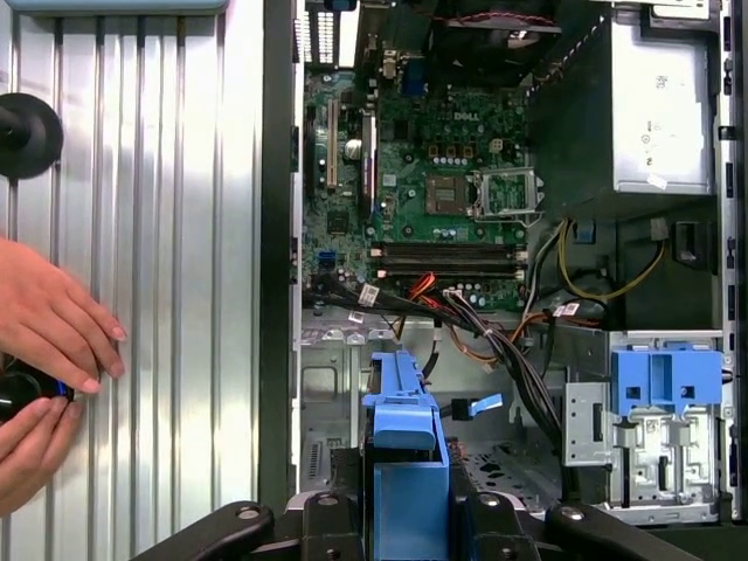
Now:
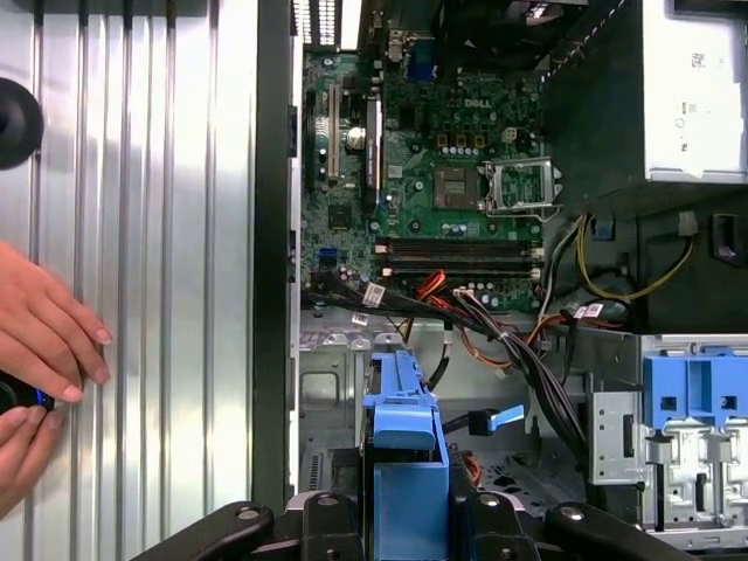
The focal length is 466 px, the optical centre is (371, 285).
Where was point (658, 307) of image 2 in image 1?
[635, 306]
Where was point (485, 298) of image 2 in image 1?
[473, 298]
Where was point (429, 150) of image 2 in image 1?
[421, 160]
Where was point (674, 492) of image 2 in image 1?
[639, 473]
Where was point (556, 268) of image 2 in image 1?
[540, 269]
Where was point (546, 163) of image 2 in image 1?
[529, 172]
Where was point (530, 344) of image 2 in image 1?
[514, 341]
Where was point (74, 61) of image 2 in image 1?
[91, 78]
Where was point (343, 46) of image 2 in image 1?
[340, 63]
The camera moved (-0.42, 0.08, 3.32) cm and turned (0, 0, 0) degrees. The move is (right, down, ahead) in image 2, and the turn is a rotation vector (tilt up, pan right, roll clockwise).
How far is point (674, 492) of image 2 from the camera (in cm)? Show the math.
Match in image 1: (639, 473)
Lens distortion: small
Corrected for the turn = (639, 473) rotated by (0, 0, 0) degrees = (639, 473)
Disparity in x = 639 - 674 = -35 px
Pixels from centre = 639 - 371 = 268 px
Depth = (focal length × move right - pixels from centre × move ahead) / disparity = (466 × (-0.42) - 268 × 3.32) / (-35) = (-195.72 - 889.76) / (-35) = -1085.48 / (-35) = 31.0 cm
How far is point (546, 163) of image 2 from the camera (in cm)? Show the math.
Match in image 1: (529, 172)
Lens distortion: small
Corrected for the turn = (529, 172) rotated by (0, 0, 0) degrees = (529, 172)
Disparity in x = 529 - 546 = -17 px
Pixels from centre = 529 - 371 = 158 px
Depth = (focal length × move right - pixels from centre × move ahead) / disparity = (466 × (-0.42) - 158 × 3.32) / (-17) = (-195.72 - 524.56) / (-17) = -720.28 / (-17) = 42.4 cm
